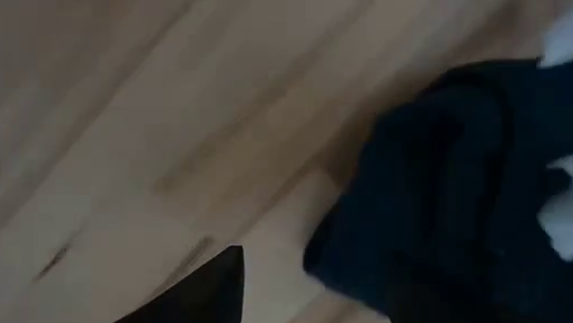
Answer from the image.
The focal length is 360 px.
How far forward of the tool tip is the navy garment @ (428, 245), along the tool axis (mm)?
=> 29
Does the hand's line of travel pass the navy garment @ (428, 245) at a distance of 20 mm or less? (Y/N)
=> N
